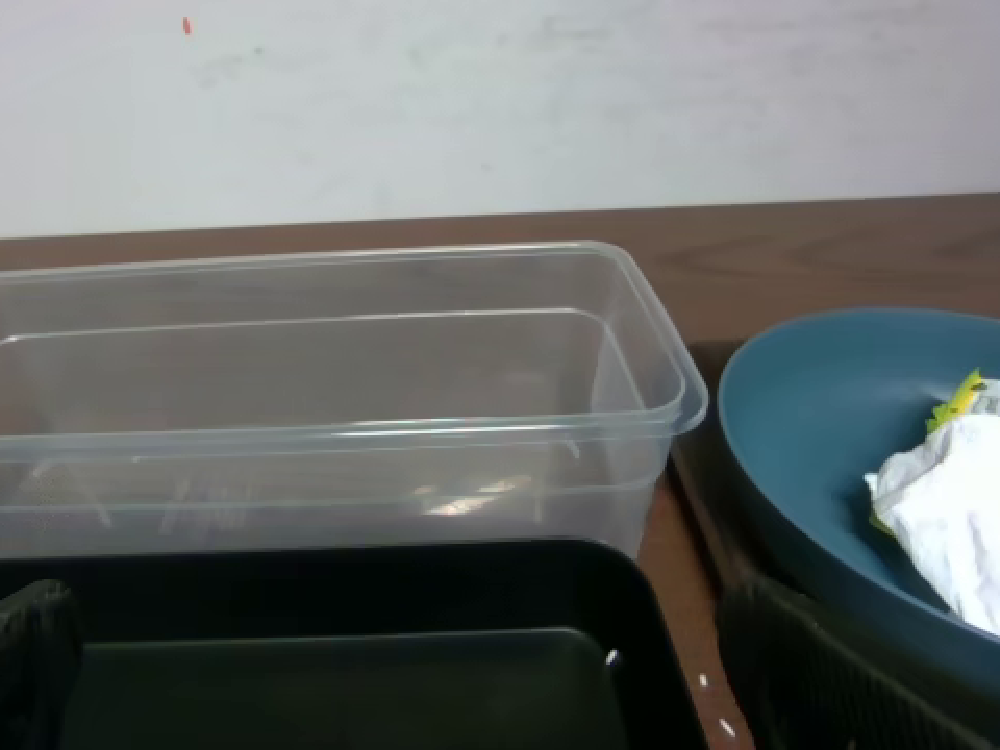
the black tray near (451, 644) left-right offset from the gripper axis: Right by 0.7 inches.
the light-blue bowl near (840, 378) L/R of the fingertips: Right.
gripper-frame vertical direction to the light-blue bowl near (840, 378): Down.
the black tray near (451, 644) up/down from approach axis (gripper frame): Down by 5.2 inches.
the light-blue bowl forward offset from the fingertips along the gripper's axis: 9.2 inches.
